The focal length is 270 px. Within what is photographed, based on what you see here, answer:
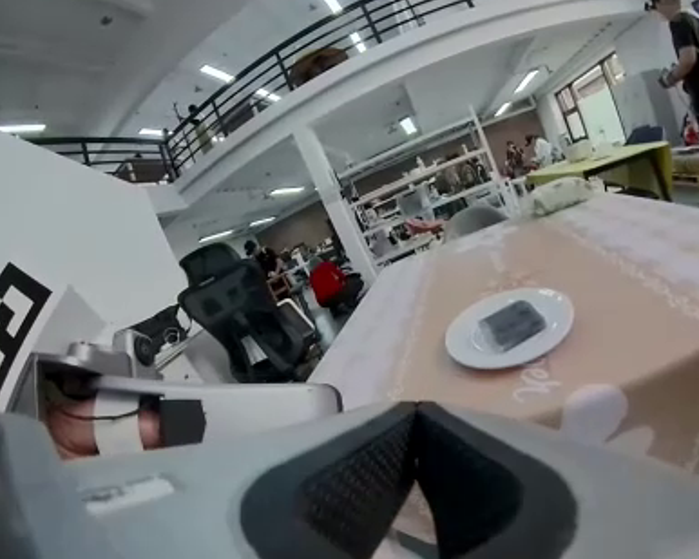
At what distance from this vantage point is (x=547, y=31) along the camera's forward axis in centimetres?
199.3

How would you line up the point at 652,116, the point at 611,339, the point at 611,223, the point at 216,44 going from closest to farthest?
the point at 611,339 → the point at 611,223 → the point at 652,116 → the point at 216,44

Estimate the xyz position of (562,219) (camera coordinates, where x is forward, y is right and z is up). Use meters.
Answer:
(0.480, 0.468, 0.132)

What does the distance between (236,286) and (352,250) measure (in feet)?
7.143

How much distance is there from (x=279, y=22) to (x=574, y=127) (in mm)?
5377

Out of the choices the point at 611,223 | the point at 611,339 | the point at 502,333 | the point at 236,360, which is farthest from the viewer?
the point at 236,360

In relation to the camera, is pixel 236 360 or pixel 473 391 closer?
pixel 473 391

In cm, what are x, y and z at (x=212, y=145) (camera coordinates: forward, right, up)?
(384.4, -214.6, 196.1)

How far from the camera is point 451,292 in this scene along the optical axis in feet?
1.476

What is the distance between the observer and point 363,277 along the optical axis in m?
3.490

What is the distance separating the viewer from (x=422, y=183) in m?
3.060

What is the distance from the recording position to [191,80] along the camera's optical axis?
3.908 m

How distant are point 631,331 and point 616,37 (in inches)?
214.62

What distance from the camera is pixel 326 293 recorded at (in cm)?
298.6

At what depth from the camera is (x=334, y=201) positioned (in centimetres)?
331.9

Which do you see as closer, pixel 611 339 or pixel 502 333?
pixel 611 339

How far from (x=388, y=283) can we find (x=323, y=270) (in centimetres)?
236.9

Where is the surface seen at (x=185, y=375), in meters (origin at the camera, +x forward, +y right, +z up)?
(1.538, -0.977, -0.559)

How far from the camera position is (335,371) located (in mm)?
394

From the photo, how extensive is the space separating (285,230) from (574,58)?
6154mm

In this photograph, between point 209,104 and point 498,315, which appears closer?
point 498,315

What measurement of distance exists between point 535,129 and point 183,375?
6.039 metres

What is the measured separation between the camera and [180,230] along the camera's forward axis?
4443 mm
